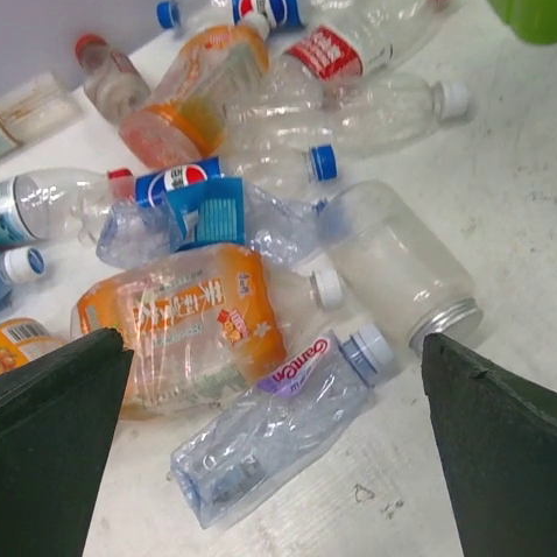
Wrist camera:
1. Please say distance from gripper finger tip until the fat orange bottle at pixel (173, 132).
0.33 m
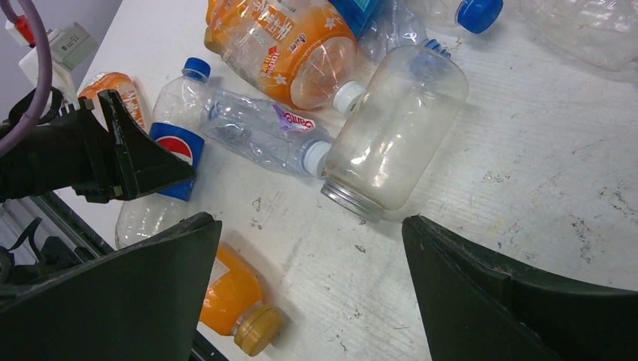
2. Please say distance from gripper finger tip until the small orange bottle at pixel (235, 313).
0.16 m
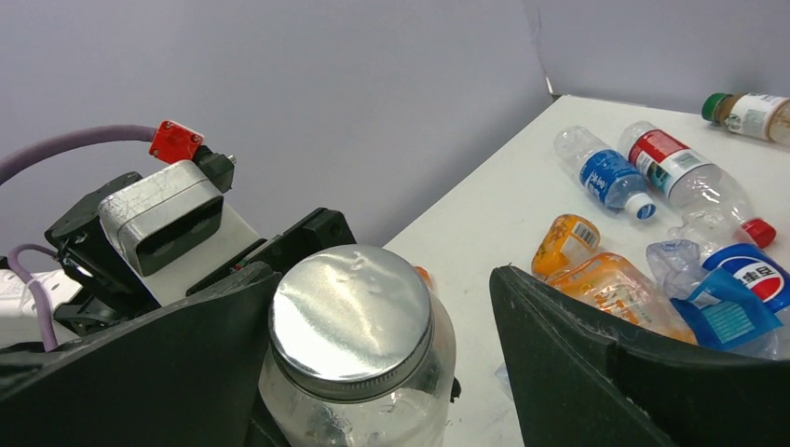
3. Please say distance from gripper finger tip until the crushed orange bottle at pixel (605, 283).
0.36 m
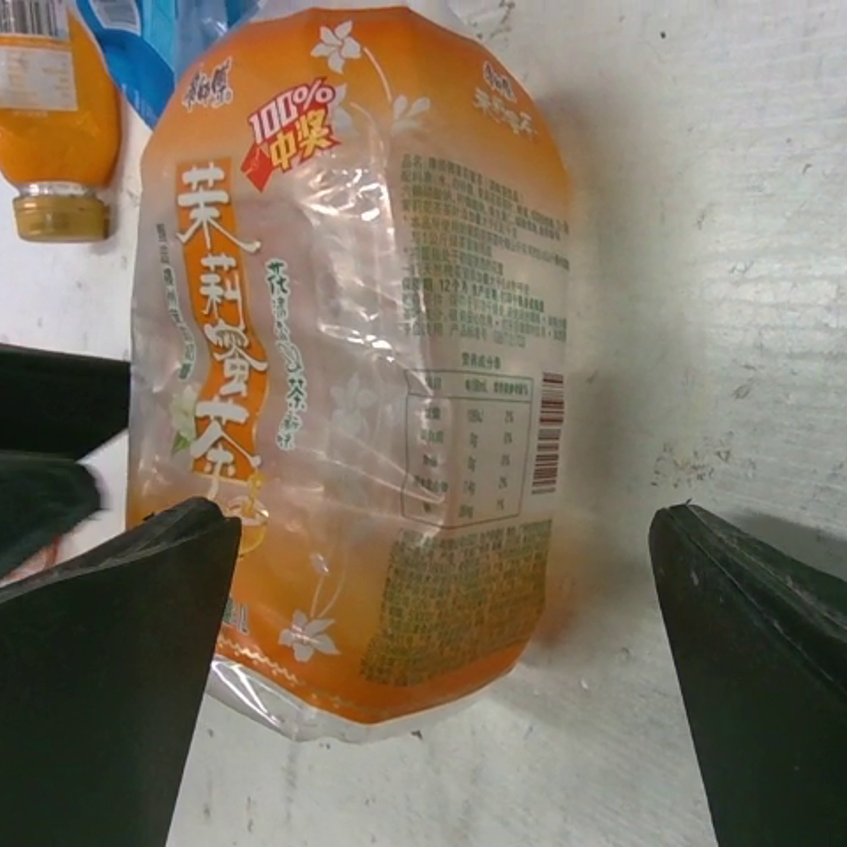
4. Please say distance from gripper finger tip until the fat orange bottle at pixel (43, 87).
0.32 m
